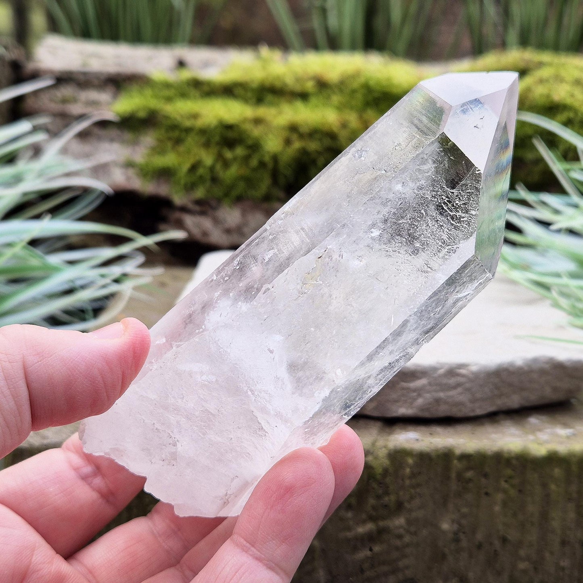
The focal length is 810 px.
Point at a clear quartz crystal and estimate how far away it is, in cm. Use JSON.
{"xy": [323, 299], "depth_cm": 15.9}
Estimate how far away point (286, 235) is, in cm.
16.3
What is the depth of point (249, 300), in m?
0.162
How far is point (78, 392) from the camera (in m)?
0.159
